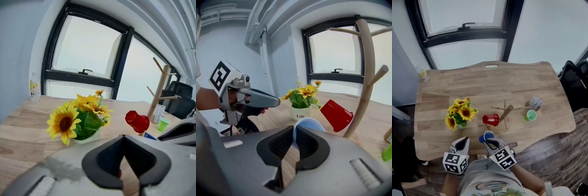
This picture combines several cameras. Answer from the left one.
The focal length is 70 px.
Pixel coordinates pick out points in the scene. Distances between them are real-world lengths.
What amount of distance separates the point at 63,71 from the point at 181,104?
149.6 cm

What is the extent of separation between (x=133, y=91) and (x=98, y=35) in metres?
1.056

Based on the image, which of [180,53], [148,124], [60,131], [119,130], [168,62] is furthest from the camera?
[168,62]

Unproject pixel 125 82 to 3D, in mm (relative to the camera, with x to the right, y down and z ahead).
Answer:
(440, -251, 1120)

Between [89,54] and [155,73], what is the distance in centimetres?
138.9

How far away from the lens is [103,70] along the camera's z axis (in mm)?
1005

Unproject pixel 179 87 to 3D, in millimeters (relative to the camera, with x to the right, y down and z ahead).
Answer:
(916, -131, 493)

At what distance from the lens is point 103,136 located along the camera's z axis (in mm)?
300

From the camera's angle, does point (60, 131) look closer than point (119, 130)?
Yes

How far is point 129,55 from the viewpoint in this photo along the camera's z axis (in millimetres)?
973

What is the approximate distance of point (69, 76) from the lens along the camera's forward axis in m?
0.869

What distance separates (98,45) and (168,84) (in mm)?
2055

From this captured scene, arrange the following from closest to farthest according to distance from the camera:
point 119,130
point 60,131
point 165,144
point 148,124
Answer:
point 165,144 < point 60,131 < point 148,124 < point 119,130

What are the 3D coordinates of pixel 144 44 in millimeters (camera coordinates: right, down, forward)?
(747, -970, 937)

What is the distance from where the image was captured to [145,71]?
3.726 ft

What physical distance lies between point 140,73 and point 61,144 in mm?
1386

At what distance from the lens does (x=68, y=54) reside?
0.839 meters

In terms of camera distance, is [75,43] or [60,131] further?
[75,43]

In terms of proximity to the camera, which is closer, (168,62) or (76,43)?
(76,43)

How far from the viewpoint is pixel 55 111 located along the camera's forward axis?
0.186 meters

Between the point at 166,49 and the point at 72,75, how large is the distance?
1590 millimetres

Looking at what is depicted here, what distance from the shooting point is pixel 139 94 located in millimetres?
1277

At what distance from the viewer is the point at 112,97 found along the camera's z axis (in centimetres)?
105.6
